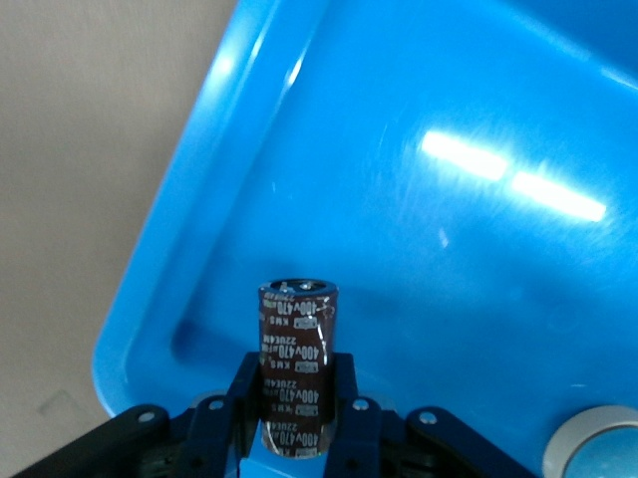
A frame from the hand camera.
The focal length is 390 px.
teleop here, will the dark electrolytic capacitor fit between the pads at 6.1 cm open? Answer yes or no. Yes.
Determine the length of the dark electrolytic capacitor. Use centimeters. 6.3
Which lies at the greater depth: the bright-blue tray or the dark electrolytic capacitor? bright-blue tray
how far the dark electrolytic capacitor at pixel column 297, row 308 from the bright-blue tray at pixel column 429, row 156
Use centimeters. 9.5
